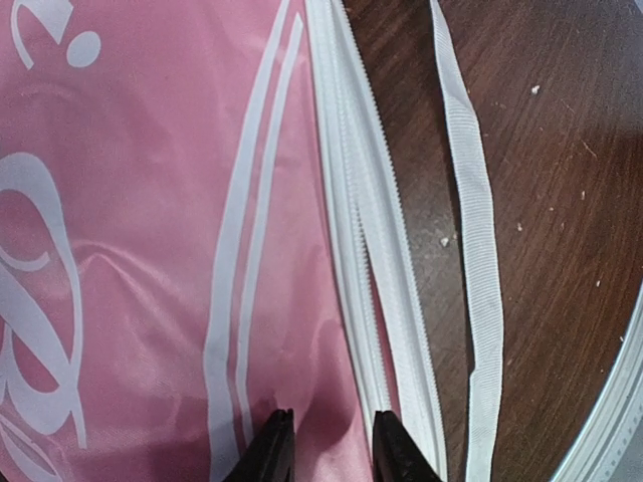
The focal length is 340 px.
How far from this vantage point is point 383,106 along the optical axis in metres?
0.112

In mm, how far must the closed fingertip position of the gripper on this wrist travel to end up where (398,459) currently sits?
32

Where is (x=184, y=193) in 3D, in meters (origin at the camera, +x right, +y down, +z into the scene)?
(-0.038, -0.015, 0.081)

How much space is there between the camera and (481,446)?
0.133 meters

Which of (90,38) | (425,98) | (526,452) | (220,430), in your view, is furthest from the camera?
(526,452)

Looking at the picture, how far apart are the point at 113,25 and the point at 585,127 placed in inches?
9.15

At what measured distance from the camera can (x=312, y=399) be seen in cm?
9.8

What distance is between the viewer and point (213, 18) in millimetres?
79

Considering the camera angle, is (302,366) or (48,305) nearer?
(48,305)

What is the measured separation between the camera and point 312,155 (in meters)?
0.097

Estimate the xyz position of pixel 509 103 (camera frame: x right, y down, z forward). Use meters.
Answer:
(0.084, -0.069, 0.132)

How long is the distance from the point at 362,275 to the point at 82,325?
8.1 centimetres

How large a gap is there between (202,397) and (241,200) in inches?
2.25

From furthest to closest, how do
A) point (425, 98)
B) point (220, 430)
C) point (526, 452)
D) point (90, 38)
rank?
point (526, 452) → point (425, 98) → point (220, 430) → point (90, 38)

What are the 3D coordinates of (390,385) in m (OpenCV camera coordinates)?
(0.021, 0.046, 0.108)

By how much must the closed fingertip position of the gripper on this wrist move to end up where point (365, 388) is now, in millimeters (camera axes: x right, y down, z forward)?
(11, -8, 12)

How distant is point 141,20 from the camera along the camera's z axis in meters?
0.069

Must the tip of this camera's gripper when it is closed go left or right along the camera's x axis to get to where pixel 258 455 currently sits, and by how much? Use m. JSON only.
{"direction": "left", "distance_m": 0.017}

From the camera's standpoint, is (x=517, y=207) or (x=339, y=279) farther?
(x=517, y=207)

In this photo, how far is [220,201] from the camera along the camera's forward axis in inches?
3.39

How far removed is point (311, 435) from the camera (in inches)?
3.87

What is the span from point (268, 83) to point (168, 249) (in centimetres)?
5.6

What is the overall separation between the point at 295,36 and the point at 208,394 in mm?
114

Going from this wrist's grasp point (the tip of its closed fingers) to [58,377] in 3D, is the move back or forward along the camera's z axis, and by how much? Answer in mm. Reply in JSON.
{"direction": "back", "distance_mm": 29}

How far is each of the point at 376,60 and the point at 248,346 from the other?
0.352ft

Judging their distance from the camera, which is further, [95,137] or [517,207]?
[517,207]

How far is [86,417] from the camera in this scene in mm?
67
